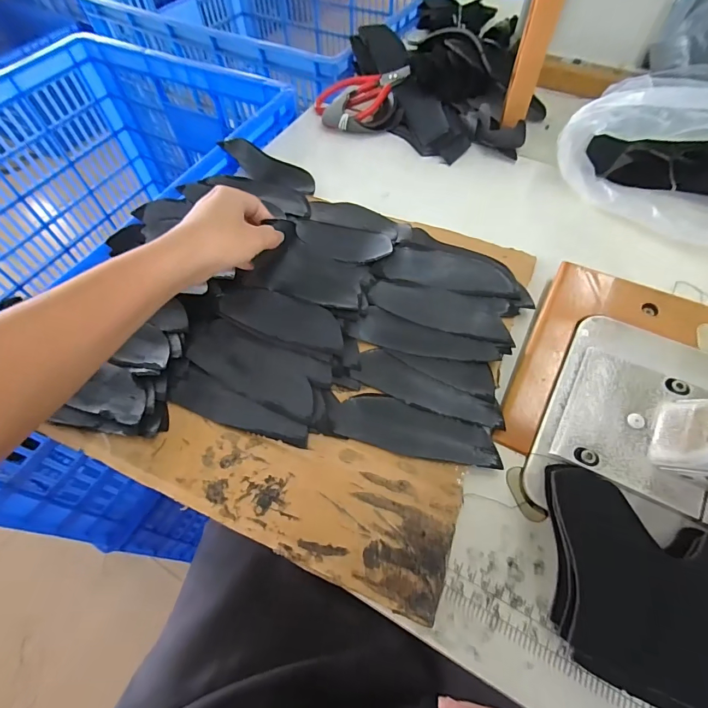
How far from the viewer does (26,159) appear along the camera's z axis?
2.316ft

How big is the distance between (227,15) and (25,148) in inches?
29.46

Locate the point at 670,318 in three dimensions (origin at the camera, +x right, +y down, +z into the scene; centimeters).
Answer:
(27.9, -3.1, 34.9)

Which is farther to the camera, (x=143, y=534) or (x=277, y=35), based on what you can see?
(x=277, y=35)

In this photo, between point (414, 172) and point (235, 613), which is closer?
point (235, 613)

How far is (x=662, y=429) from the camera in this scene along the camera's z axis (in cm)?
29.5

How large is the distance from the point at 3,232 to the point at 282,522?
798 mm

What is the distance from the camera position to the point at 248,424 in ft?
1.088

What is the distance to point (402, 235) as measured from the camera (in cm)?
41.7

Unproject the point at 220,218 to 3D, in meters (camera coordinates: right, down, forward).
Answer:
(-0.101, -0.103, 0.301)

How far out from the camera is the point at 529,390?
1.113ft

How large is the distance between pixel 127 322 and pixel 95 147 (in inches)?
30.02

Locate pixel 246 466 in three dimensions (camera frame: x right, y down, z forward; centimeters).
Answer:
(-8.6, 9.0, 31.6)

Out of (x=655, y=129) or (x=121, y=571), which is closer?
(x=655, y=129)

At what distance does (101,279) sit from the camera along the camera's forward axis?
0.805 ft

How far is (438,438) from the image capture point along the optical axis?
1.048ft

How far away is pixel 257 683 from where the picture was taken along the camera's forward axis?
385 mm

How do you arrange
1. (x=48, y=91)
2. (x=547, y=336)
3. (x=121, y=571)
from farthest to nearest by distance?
(x=121, y=571), (x=48, y=91), (x=547, y=336)

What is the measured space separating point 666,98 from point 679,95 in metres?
0.010

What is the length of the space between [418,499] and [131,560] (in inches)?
39.73

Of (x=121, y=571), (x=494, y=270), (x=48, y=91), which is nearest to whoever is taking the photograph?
(x=494, y=270)

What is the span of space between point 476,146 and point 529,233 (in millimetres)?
169

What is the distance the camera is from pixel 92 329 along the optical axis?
24.6cm
